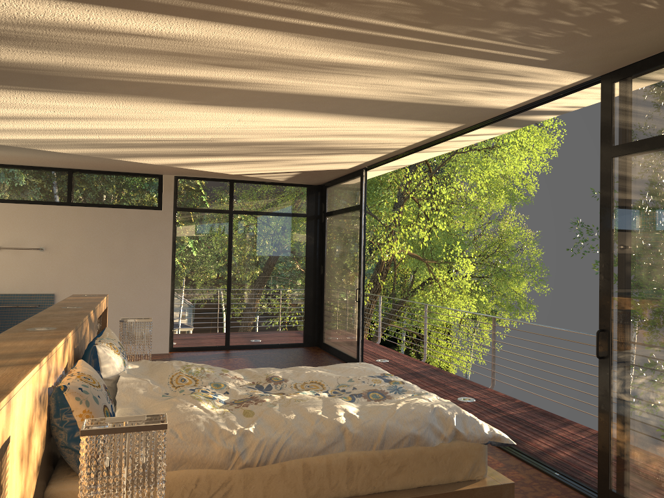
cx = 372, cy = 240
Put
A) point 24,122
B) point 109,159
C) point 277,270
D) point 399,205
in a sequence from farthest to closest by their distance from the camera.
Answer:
point 399,205, point 277,270, point 109,159, point 24,122

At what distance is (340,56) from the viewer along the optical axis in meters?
2.35

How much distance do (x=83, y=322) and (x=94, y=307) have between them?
77 centimetres

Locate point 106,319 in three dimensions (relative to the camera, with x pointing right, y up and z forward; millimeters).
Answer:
(-2546, -755, 5481)

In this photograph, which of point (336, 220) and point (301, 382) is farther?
point (336, 220)

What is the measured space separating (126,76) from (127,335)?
2823 mm

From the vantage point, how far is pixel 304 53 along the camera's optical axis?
2255 millimetres

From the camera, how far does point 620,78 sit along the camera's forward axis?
3.23 meters

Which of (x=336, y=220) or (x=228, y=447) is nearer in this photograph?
(x=228, y=447)

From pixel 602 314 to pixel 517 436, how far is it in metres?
1.63

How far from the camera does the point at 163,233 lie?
7.95 m

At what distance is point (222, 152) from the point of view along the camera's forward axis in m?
4.50

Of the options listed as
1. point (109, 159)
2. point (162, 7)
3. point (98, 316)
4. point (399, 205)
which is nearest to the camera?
point (162, 7)

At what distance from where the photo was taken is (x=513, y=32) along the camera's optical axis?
91.5 inches

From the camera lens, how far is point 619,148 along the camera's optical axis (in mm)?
3222

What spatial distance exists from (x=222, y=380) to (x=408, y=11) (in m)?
2.39

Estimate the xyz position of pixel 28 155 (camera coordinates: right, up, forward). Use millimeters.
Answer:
(-2608, 647, 4355)

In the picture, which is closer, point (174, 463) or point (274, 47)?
point (274, 47)

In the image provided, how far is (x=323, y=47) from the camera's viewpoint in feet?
7.23

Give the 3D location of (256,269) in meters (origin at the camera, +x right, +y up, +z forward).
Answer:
(-1.72, -0.43, 8.51)

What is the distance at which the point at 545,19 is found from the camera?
86.9 inches

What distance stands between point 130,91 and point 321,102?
1028mm

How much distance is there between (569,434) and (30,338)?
3851 millimetres
